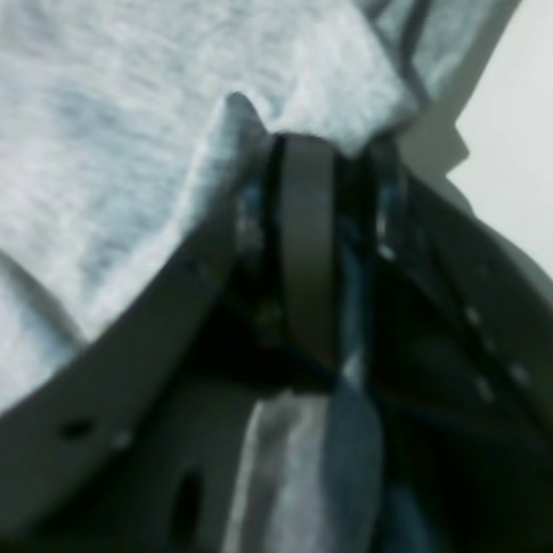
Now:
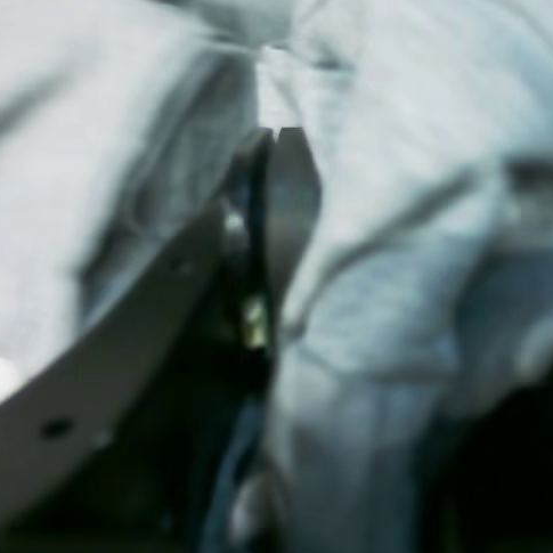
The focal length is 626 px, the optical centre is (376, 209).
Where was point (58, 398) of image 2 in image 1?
on the gripper
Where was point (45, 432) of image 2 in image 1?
on the gripper
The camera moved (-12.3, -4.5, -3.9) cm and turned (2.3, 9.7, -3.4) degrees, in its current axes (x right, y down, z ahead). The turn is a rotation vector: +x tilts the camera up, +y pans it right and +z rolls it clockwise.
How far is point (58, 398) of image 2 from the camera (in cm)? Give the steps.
Match in image 1: it moves with the camera, so can't triangulate
Depth by eye ≈ 6.2 cm
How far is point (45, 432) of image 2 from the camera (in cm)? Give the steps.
Match in image 1: it moves with the camera, so can't triangulate
Depth by eye ≈ 5.8 cm
